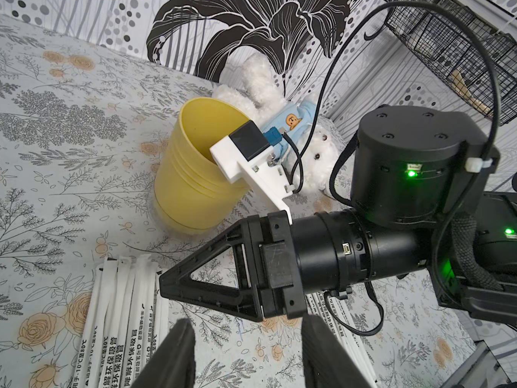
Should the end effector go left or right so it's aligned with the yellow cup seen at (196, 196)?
My answer: left.
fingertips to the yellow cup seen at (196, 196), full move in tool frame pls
Shift 2.1 inches left, 2.1 inches down and 7.2 inches forward.
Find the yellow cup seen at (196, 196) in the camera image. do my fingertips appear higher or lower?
In the camera image, the fingertips appear lower than the yellow cup seen at (196, 196).
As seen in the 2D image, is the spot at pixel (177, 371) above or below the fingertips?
The spot at pixel (177, 371) appears below the fingertips in the 2D image.
